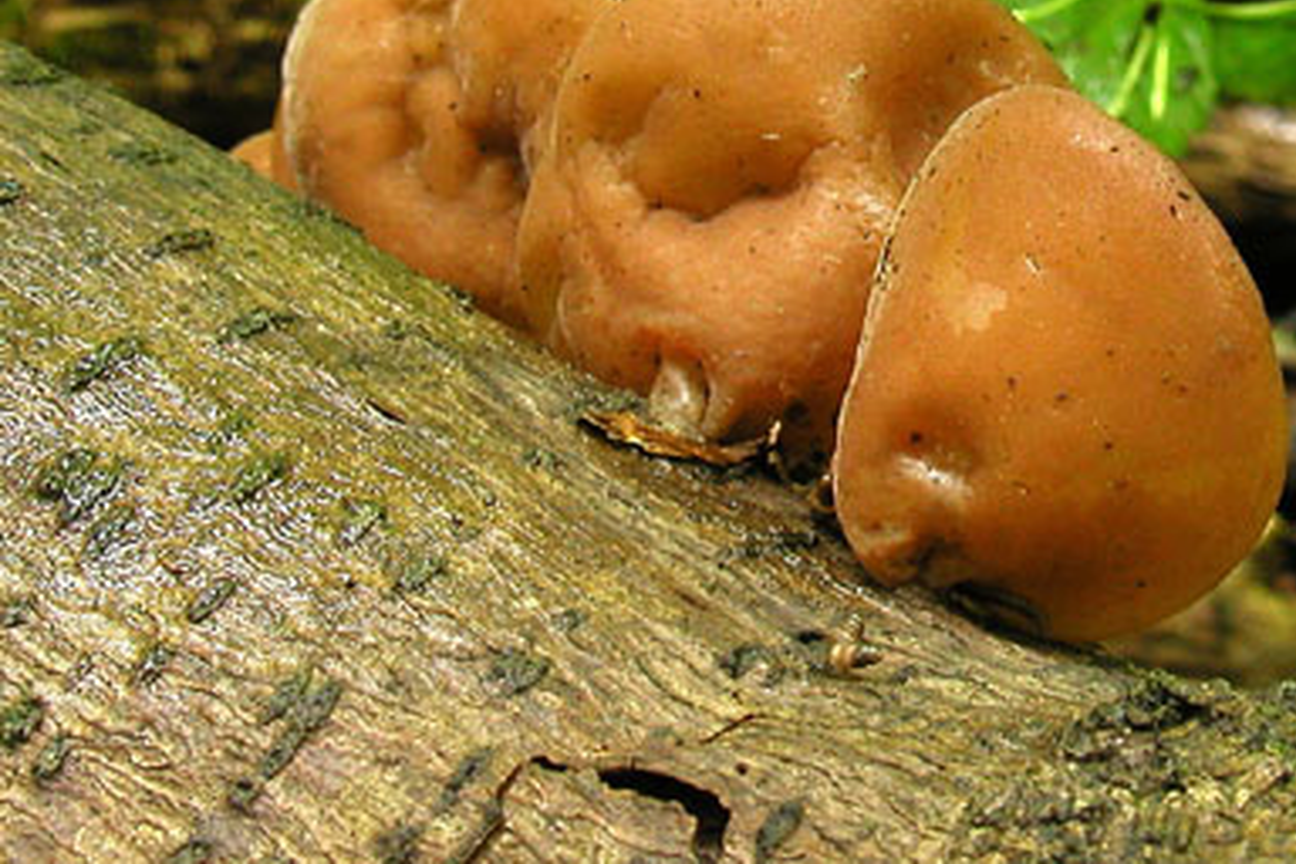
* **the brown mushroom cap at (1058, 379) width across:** 4 cm
